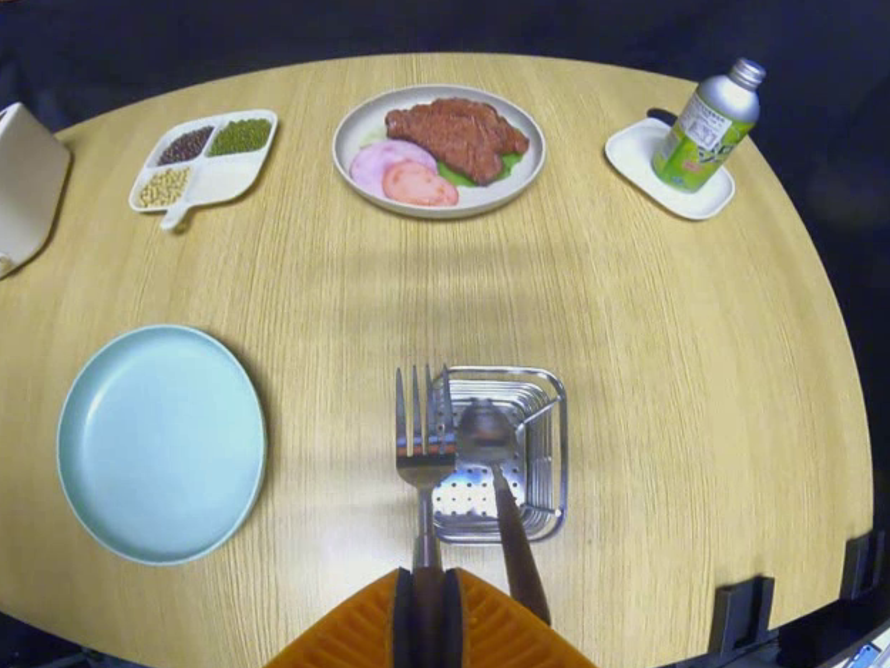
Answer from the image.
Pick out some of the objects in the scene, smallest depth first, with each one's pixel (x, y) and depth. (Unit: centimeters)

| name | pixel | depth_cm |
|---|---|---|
| green bottle | [721, 110] | 25.8 |
| metal wire basket | [464, 510] | 29.6 |
| light blue plate | [161, 440] | 32.7 |
| brown meat | [469, 137] | 37.8 |
| white divided dish | [212, 180] | 38.9 |
| plate of food | [211, 160] | 39.3 |
| plate of food | [425, 150] | 39.5 |
| white divided dish | [630, 150] | 40.5 |
| white divided dish | [363, 124] | 40.5 |

